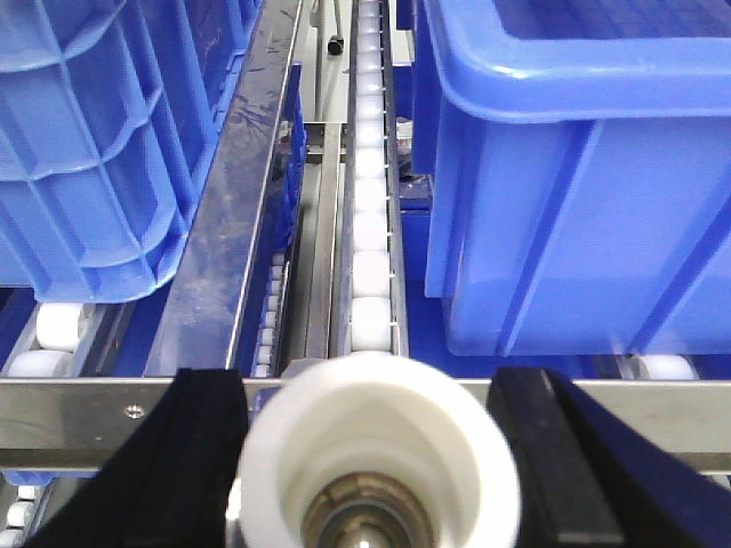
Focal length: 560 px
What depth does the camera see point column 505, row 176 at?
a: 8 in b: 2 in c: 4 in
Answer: a
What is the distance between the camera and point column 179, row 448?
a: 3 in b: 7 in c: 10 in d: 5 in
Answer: a
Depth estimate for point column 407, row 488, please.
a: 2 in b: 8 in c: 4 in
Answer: c
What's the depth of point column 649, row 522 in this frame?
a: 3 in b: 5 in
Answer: a
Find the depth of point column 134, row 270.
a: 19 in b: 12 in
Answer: b
